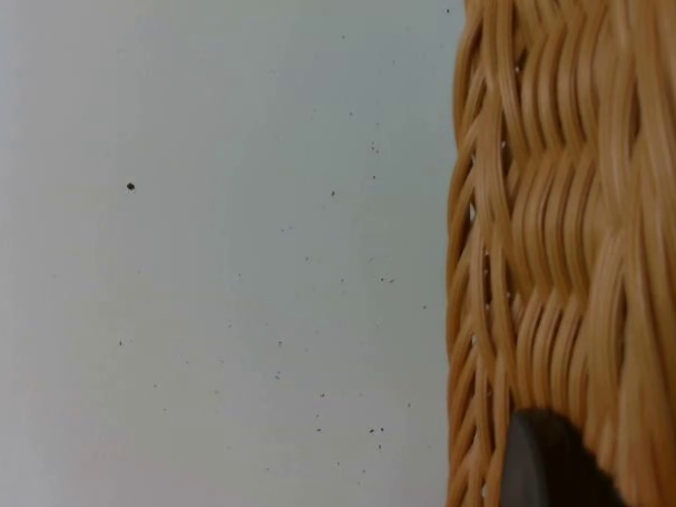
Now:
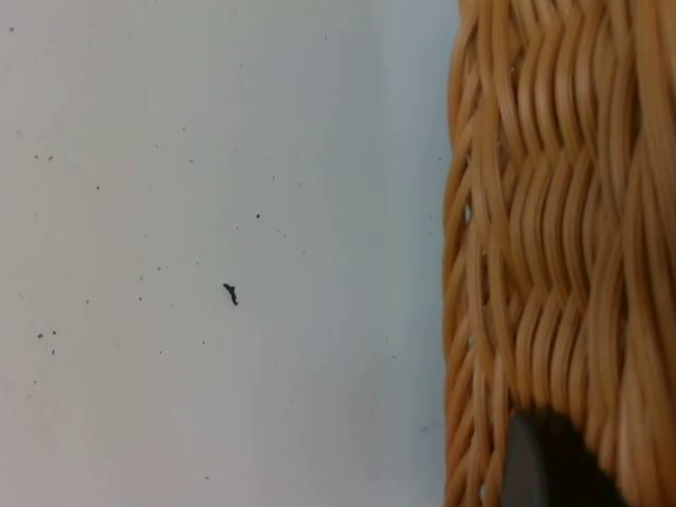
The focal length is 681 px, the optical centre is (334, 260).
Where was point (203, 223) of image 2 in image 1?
hidden
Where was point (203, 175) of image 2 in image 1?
hidden
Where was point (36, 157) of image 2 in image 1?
[382, 279]
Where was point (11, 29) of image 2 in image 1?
[375, 176]
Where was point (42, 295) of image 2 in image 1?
[377, 396]
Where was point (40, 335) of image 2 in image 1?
[372, 430]
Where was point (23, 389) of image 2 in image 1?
[356, 476]
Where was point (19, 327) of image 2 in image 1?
[358, 421]
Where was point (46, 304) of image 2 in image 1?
[378, 404]
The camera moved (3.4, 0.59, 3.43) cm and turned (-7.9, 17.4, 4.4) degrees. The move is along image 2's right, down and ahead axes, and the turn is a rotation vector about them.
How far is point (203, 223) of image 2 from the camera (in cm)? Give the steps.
Same point in image 1: hidden, so can't triangulate
Depth by eye ≈ 25.3 cm
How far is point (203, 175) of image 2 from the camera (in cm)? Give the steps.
Same point in image 1: hidden, so can't triangulate
Depth by eye ≈ 25.3 cm
